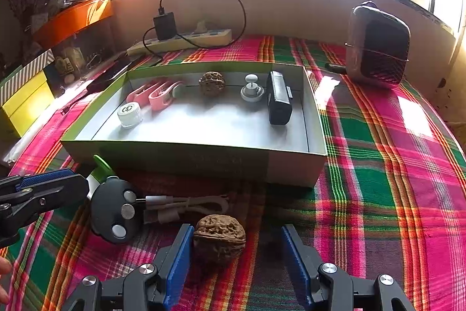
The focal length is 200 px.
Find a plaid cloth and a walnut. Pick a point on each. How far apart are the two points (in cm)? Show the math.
Plaid cloth: pixel (395, 203), depth ≈ 13.0 cm
Walnut: pixel (219, 239), depth ≈ 10.4 cm
Difference across the image ≈ 14.2 cm
Depth difference = 13.0 - 10.4 = 2.6 cm
Total distance = sqrt(difference across the image^2 + depth difference^2) = sqrt(14.2^2 + 2.6^2) = 14.4 cm
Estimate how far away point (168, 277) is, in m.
0.072
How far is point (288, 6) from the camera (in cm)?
35.2
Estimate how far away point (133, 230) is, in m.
0.124
